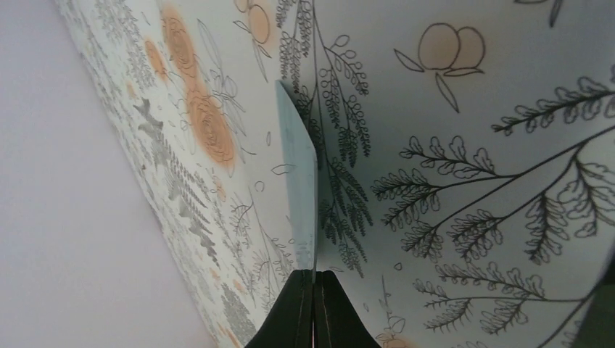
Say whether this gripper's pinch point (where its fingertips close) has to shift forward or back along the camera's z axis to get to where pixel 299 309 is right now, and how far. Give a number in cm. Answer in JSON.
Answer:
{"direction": "back", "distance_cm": 2.6}

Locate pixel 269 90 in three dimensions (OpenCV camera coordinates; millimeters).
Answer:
(-14, -29, 112)

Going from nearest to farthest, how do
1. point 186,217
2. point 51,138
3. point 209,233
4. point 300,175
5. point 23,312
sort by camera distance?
point 300,175, point 209,233, point 186,217, point 51,138, point 23,312

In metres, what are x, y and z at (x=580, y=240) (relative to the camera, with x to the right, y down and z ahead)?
(0.053, 0.013, 0.060)

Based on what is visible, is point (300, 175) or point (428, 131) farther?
point (300, 175)

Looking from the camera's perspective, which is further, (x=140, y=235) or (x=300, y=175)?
(x=140, y=235)

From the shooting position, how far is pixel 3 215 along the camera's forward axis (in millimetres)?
320

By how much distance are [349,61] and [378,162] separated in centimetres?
2.9

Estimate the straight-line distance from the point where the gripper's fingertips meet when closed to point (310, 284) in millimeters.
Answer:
12

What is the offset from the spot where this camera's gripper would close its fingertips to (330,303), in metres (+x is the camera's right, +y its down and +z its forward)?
(0.003, -0.005, -0.024)

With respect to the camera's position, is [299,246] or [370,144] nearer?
[370,144]

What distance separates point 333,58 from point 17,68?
365 mm

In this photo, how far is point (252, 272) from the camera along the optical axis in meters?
0.219

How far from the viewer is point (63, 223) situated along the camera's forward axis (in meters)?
0.358

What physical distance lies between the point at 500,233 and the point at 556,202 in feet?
0.047

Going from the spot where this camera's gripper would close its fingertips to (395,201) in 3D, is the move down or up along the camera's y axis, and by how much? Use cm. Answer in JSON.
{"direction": "up", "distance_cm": 2.6}

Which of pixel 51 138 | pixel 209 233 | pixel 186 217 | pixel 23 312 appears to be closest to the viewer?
pixel 209 233

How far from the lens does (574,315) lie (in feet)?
0.220

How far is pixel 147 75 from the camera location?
20.0 centimetres

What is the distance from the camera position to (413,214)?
0.088 m

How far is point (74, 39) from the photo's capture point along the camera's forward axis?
0.312 metres

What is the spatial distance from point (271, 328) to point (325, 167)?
0.192ft

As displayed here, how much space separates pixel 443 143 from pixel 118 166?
40.9 centimetres

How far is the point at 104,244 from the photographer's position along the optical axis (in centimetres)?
39.6

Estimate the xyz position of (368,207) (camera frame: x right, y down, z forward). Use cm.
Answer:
(1.9, 1.1, 10.1)

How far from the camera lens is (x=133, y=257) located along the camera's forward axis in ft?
1.398

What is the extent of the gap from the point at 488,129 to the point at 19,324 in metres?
0.500
